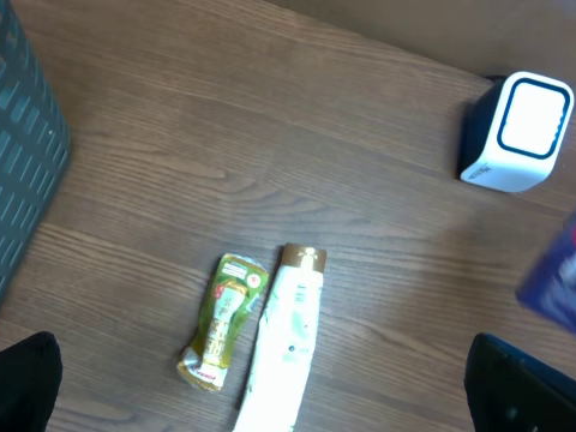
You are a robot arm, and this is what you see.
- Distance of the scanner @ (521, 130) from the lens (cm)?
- 47.5 cm
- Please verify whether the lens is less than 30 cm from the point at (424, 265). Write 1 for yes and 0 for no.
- 0
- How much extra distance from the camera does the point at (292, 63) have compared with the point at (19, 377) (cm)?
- 44.6 cm
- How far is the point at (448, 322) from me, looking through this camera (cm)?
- 48.2 cm
